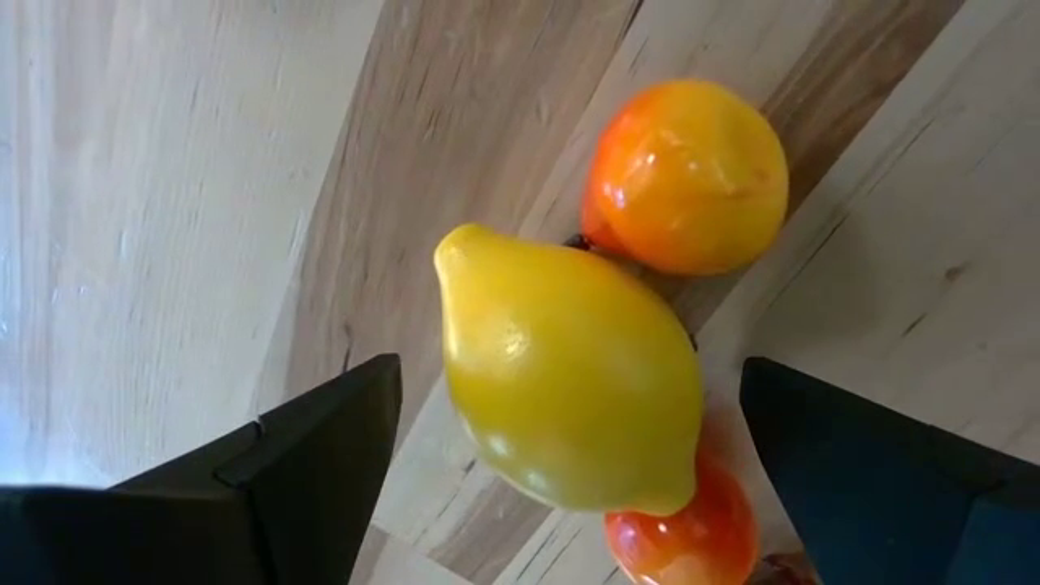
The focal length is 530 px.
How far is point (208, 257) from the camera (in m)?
0.136
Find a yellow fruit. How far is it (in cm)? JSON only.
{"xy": [572, 368], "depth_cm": 8.3}
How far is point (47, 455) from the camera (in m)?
0.186
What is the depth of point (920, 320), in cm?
10.3
